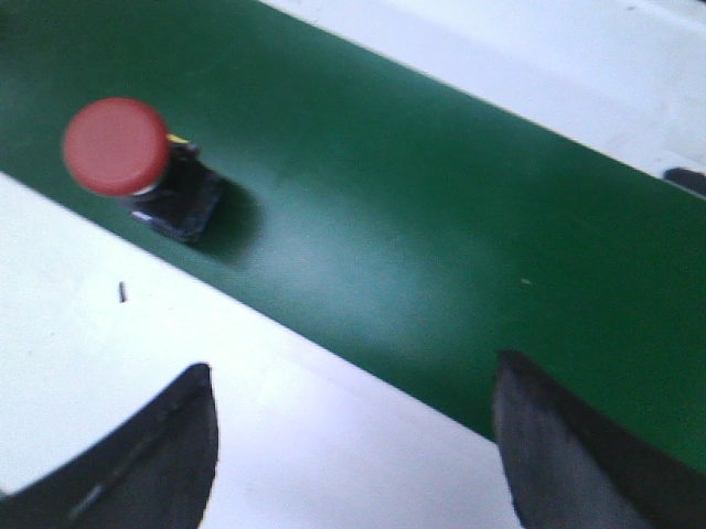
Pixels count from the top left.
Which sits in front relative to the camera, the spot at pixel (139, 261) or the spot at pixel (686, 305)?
The spot at pixel (686, 305).
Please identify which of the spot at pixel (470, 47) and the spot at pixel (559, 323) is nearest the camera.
The spot at pixel (559, 323).
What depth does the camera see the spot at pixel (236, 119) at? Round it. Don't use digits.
Twenty-eight centimetres.
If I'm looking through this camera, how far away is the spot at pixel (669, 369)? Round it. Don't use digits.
Twenty-four centimetres.
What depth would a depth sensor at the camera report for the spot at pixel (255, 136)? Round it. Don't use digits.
Twenty-seven centimetres.
